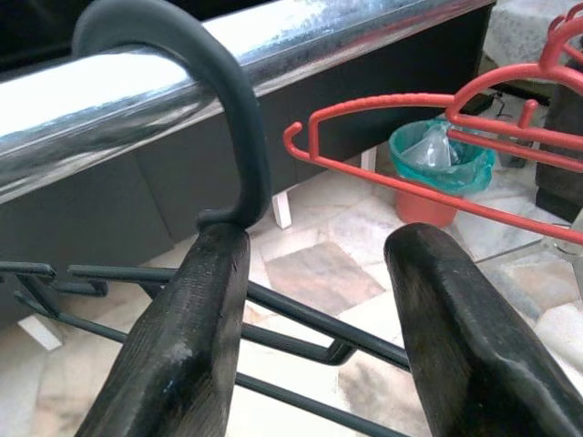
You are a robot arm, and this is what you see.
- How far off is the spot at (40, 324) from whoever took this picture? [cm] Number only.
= 87.8
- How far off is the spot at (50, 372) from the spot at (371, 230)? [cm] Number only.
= 94.5
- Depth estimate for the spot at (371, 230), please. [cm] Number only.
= 115.8
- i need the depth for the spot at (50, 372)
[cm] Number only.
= 89.9
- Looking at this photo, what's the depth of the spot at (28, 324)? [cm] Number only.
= 86.2
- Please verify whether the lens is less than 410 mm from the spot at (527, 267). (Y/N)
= N
